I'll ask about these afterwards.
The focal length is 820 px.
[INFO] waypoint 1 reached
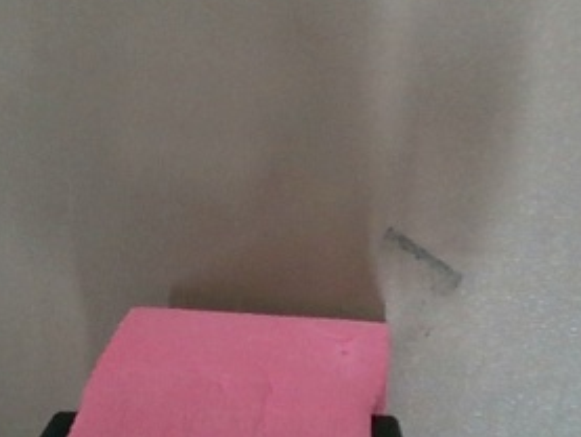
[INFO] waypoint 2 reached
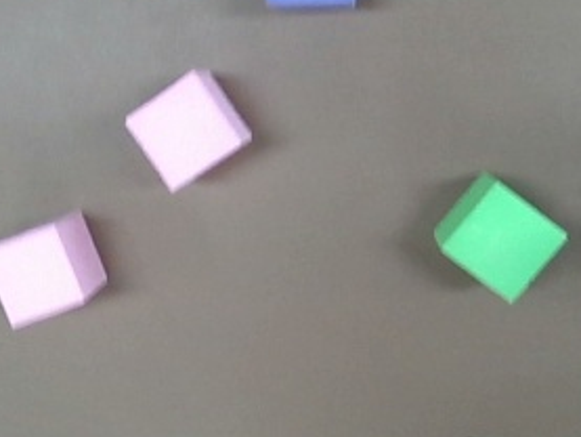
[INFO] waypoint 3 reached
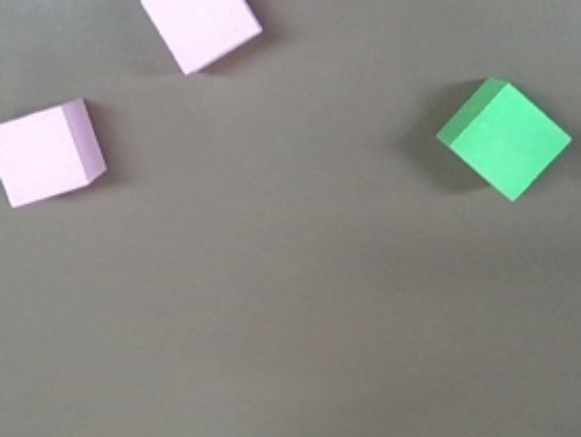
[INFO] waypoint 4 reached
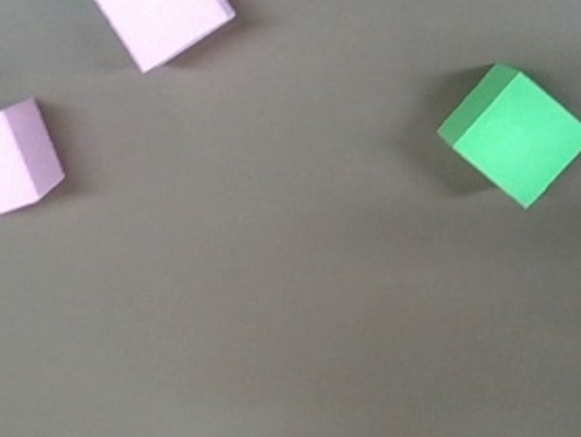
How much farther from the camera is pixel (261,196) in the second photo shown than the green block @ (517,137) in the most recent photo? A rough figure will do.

138 mm

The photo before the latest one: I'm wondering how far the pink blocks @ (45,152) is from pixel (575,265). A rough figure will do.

418 mm

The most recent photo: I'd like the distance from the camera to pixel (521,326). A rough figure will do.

590 mm

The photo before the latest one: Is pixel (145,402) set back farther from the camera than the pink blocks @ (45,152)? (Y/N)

Y

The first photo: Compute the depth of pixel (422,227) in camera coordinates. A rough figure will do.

179 mm

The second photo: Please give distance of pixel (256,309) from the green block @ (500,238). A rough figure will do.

199 mm

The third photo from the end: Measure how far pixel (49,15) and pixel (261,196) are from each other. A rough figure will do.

215 mm

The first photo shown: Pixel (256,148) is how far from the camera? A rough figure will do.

180 mm

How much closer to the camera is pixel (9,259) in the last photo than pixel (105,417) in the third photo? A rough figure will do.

107 mm

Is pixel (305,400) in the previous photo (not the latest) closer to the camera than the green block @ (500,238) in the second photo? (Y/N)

N

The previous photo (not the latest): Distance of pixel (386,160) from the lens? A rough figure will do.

636 mm

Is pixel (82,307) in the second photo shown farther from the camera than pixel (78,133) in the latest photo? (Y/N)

Y

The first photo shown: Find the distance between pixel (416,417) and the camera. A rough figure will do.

192 mm

